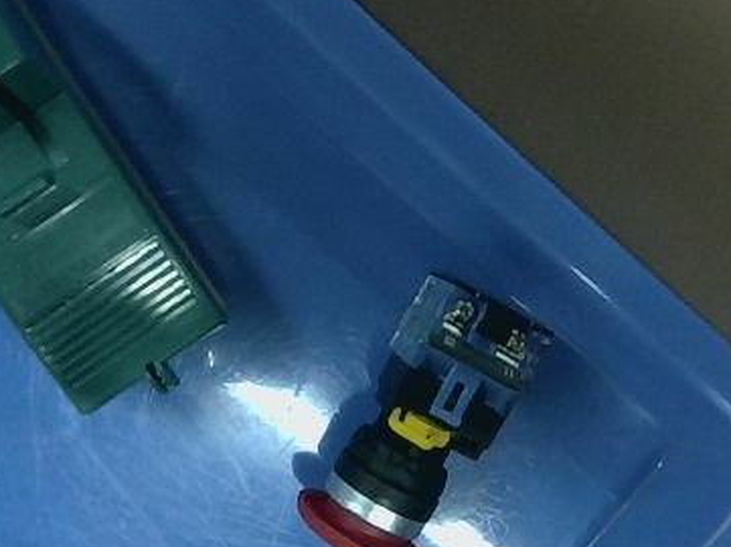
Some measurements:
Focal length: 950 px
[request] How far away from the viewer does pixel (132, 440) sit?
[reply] 266 millimetres
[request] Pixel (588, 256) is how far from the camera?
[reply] 250 millimetres
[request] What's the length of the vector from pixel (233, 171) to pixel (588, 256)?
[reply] 96 millimetres
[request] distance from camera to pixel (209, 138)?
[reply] 251 millimetres
